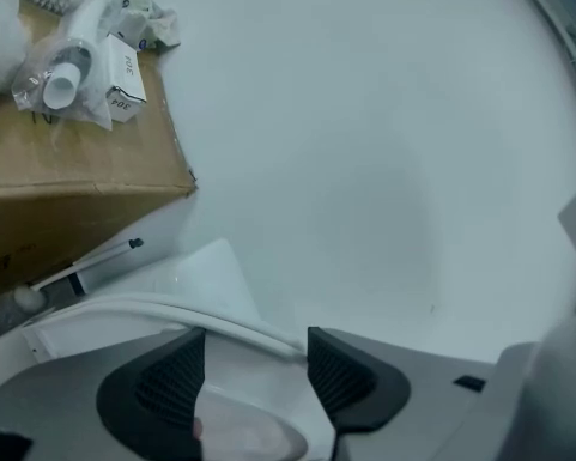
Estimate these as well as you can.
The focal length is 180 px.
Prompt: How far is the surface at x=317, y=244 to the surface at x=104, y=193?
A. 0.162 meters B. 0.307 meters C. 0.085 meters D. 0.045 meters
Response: B

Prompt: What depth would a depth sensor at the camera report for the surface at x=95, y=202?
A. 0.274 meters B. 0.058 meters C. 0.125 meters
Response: C

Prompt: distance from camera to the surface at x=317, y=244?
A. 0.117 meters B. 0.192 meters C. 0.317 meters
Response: C

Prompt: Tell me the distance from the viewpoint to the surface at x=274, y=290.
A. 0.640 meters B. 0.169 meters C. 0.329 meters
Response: C

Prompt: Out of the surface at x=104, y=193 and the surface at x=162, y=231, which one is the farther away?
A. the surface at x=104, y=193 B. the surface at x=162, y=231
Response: B

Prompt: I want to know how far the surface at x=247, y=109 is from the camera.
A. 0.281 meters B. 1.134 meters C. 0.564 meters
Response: A

